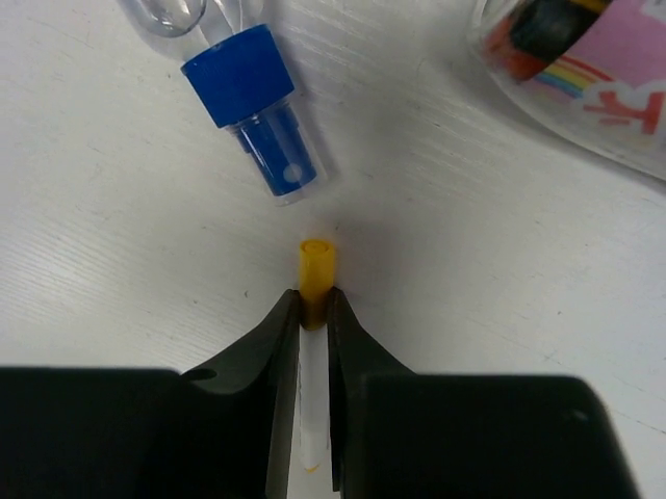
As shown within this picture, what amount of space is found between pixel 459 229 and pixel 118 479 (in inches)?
4.45

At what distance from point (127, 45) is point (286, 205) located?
64mm

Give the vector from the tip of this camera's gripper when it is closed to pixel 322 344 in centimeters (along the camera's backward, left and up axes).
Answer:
(-0.7, -0.2, -1.8)

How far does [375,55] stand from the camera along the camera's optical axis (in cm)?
10.4

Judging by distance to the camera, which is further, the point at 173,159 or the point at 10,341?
the point at 10,341

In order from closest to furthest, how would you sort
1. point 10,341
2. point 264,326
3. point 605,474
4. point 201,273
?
point 605,474 → point 264,326 → point 201,273 → point 10,341

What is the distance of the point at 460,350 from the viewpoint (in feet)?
0.492

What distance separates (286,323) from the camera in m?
0.109

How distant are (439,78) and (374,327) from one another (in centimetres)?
8.7

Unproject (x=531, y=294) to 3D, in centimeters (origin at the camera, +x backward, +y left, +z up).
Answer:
(-13.3, -6.5, -1.3)

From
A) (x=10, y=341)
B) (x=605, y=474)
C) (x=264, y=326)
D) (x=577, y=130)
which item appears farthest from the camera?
(x=10, y=341)

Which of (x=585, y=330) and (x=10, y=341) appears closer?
(x=585, y=330)

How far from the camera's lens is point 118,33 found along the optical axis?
0.113 m

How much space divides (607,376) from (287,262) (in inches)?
4.77

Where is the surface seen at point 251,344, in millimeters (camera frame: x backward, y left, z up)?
(-94, 19, -20)

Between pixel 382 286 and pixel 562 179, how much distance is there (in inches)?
2.50

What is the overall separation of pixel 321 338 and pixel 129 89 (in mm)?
104

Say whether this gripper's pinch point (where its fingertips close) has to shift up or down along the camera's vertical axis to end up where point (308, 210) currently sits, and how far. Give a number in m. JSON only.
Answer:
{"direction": "up", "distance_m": 0.031}

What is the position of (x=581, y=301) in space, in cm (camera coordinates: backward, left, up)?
(-13.1, -8.0, -1.5)

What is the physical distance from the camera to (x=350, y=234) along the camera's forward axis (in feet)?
0.436

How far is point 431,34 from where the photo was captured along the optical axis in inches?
3.93

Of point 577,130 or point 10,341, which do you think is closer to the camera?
point 577,130

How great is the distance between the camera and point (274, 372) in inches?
3.09

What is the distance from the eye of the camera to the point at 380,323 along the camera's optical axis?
150 mm

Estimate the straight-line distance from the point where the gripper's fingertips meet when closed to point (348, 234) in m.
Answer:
0.031

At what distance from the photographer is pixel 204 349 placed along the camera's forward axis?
6.86 inches

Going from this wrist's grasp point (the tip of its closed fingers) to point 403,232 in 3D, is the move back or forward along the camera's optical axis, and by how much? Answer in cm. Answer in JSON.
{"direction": "back", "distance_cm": 2.0}
